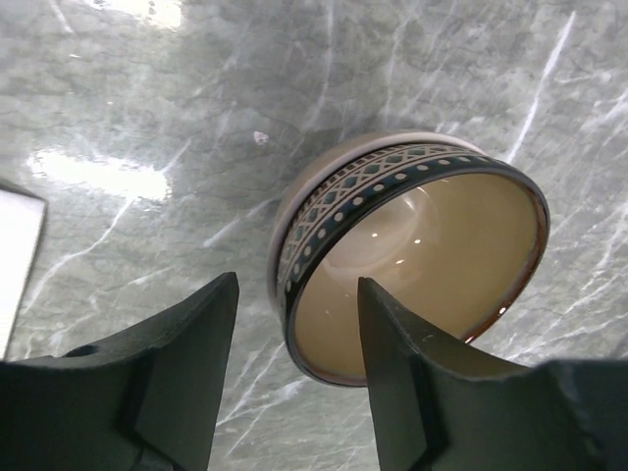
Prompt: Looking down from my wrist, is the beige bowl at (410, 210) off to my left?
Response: Nope

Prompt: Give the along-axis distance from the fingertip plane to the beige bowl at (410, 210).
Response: 44 mm ahead.

